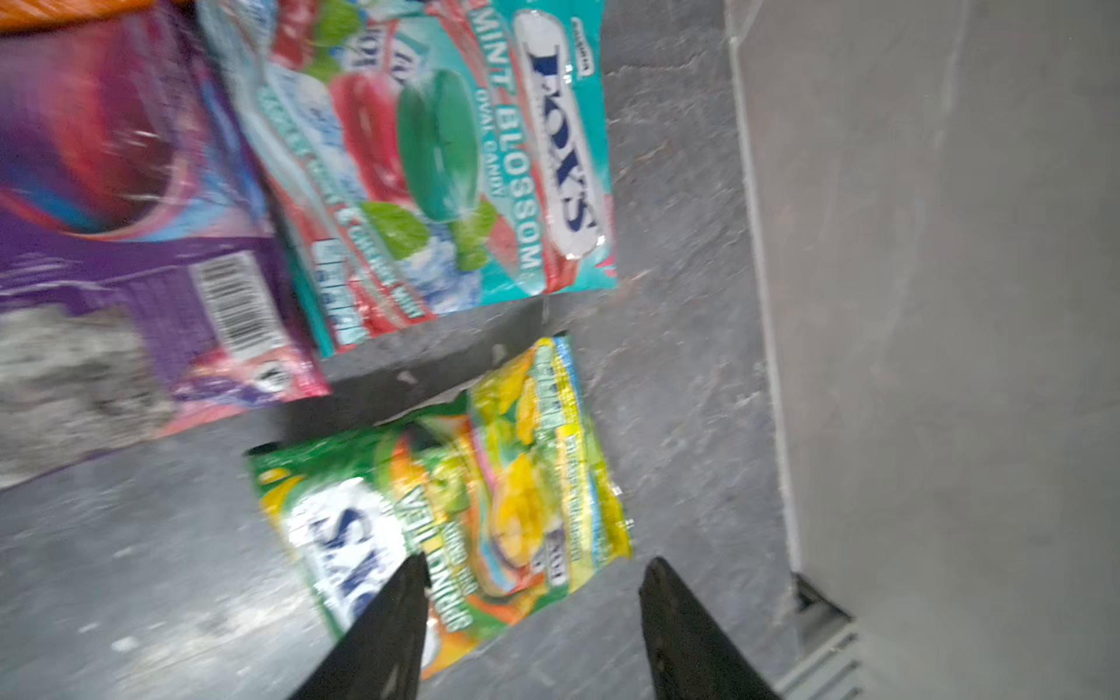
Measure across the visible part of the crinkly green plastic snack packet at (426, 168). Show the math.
Physical size ≈ 14.0 cm
Endpoints: (268, 177), (607, 159)
Size in the image = √((607 - 268)² + (177 - 159)²) = 339 px
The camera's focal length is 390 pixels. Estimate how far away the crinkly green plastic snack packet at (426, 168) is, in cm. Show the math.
Depth = focal length · physical size / size in the image = 390 · 14.0 / 339 = 16.1 cm
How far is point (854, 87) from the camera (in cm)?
21.3
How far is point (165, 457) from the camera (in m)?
0.16
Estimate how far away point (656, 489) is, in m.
0.26
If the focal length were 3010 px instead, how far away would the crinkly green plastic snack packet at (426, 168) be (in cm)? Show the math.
Depth = focal length · physical size / size in the image = 3010 · 14.0 / 339 = 124.3 cm
